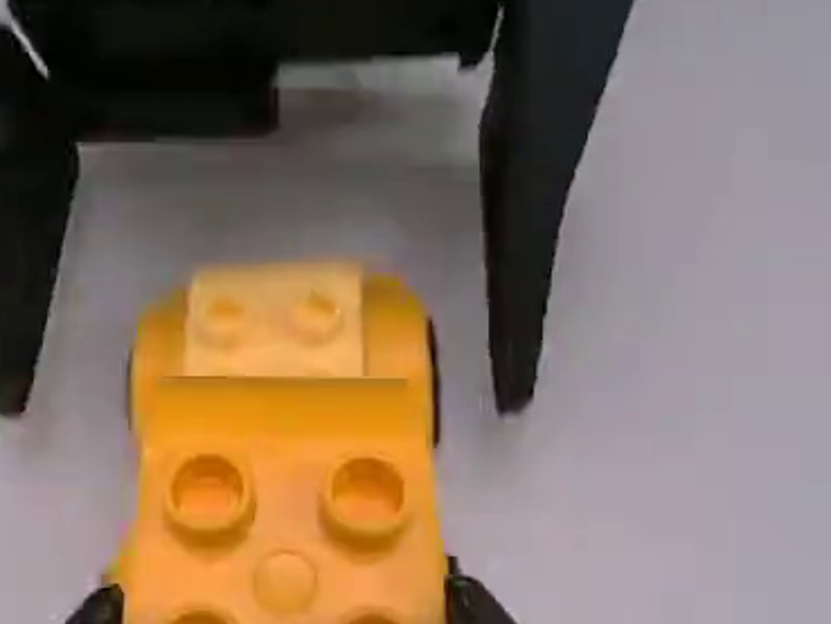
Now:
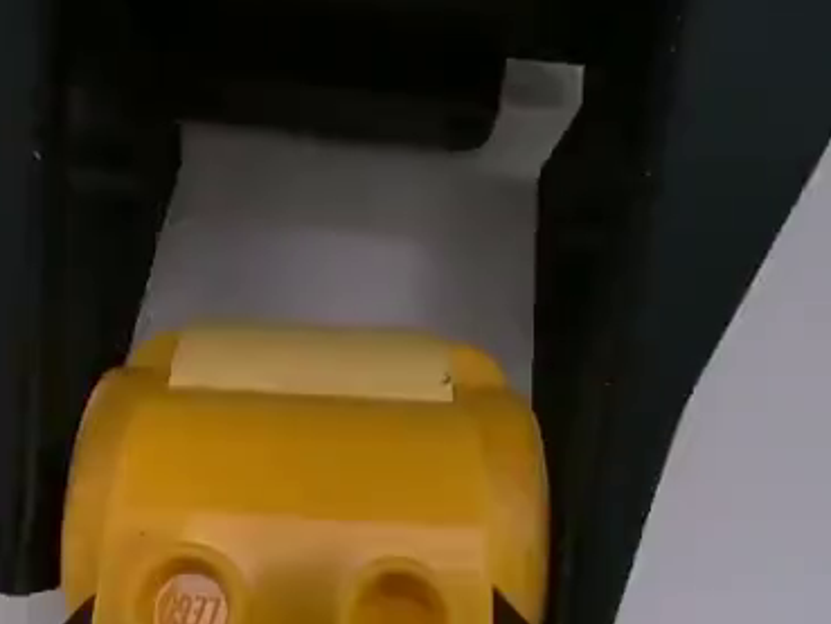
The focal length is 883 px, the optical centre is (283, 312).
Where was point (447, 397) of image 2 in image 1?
moved
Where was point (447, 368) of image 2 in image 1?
moved
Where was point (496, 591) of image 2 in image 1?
on the gripper
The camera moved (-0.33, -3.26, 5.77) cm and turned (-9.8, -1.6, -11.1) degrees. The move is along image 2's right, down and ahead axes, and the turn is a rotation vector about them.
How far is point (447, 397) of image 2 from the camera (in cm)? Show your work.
Match in image 1: it moved, so can't triangulate
Depth by eye ≈ 9.0 cm
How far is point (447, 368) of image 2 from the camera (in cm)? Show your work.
Match in image 1: it moved, so can't triangulate
Depth by eye ≈ 9.4 cm
